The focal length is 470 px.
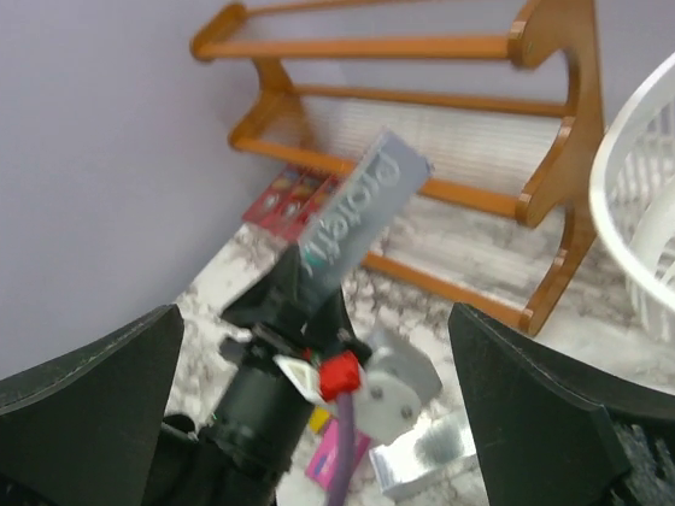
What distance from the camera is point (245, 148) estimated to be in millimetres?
708

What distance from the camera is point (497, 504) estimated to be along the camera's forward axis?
0.109 meters

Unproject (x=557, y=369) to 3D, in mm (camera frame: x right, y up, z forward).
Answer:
(42, -22, 90)

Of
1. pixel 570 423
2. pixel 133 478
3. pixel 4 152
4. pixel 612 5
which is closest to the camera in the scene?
pixel 570 423

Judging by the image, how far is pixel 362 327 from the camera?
61.3 centimetres

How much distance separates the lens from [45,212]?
2.243 feet

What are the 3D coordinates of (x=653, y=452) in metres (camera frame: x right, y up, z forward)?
(0.037, -0.024, 0.056)

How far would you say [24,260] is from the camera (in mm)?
687

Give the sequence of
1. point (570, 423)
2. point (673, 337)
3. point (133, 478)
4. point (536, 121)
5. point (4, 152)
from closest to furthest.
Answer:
point (570, 423) → point (133, 478) → point (673, 337) → point (536, 121) → point (4, 152)

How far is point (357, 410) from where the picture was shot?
0.738ft

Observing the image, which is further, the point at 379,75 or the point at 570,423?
the point at 379,75

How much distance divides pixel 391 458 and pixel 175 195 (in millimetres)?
566

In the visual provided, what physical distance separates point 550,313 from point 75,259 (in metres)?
0.681

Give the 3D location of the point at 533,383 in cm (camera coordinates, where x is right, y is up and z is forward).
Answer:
(3.7, -2.4, 8.8)

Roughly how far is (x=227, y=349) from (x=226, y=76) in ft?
2.012

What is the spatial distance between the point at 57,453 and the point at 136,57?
738 millimetres

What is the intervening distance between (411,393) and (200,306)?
2.034ft

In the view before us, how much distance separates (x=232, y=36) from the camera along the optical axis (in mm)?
652

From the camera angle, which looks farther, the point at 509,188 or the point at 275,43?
the point at 275,43

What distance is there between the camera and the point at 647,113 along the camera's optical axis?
433mm

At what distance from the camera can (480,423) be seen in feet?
0.395

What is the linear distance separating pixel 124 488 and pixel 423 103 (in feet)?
1.779

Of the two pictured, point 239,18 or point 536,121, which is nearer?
point 536,121
